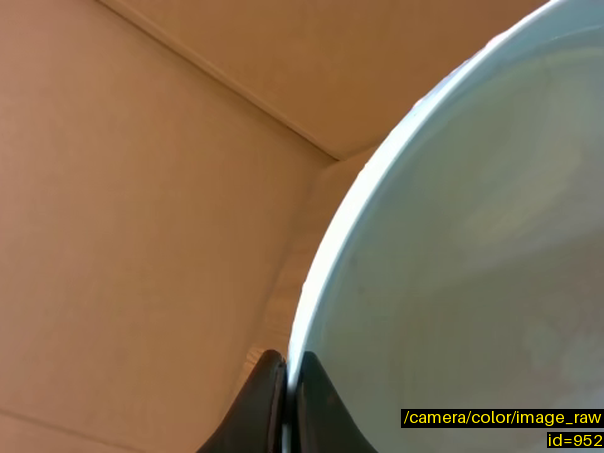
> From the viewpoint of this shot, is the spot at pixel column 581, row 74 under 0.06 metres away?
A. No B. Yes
A
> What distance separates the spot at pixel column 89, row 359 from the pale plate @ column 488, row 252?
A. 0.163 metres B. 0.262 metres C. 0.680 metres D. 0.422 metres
C
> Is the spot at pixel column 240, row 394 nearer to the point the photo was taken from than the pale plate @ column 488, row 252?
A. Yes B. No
A
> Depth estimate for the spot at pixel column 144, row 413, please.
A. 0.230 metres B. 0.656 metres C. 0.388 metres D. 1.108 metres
B
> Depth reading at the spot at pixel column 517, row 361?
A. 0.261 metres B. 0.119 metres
B
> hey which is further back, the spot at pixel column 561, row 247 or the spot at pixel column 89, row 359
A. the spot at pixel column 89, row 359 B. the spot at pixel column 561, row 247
A
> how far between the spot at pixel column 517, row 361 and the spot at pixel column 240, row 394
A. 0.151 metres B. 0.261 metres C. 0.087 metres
C
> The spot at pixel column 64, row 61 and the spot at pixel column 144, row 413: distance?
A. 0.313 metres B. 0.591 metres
B
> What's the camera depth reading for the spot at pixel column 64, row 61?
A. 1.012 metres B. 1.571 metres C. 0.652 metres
C
